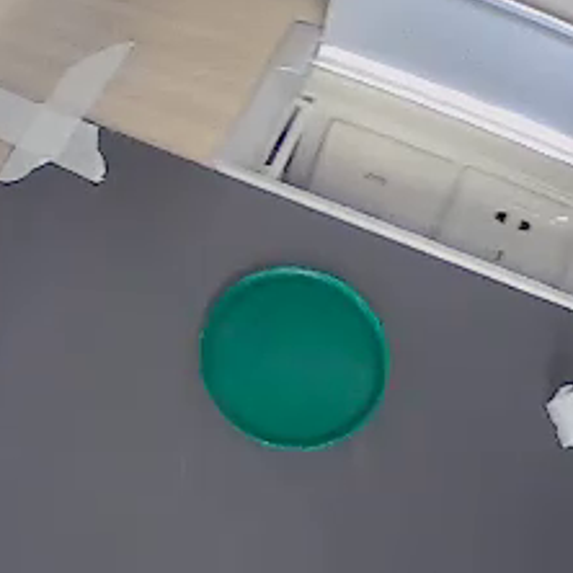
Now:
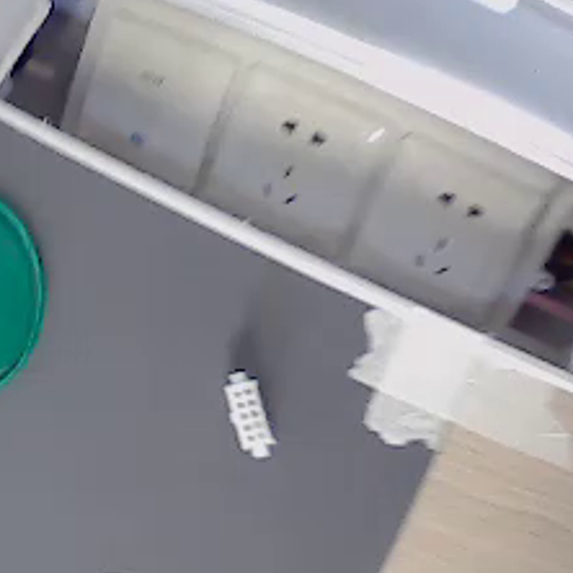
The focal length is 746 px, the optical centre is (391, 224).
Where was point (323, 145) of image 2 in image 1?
[529, 230]
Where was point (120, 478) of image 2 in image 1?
[466, 488]
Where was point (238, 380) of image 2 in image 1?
[569, 390]
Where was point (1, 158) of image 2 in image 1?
[309, 237]
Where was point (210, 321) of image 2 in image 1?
[525, 354]
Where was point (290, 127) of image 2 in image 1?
[502, 217]
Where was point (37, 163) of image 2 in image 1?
[350, 241]
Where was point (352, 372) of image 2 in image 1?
out of view
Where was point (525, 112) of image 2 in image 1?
out of view
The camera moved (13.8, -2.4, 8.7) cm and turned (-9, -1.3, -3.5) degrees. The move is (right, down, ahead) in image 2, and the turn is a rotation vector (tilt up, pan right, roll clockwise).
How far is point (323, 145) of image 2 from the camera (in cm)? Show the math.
Same point in image 1: (529, 230)
Lens distortion: small
With the camera's turn undone = (529, 230) rotated by (9, 1.3, 3.5) degrees = (551, 121)
Shift in x = 551 − 323 = 228 px
Pixels from centre = 551 − 391 = 160 px
Depth = (focal length × move right − pixels from centre × move ahead) / shift = (746 × 13.8 − 160 × 8.7) / 228 = (10294.8 − 1392) / 228 = 8902.8 / 228 = 39.0 cm
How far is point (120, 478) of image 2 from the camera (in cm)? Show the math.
Same point in image 1: (466, 488)
Lens distortion: too large to triangulate
Depth by eye ≈ 24.1 cm
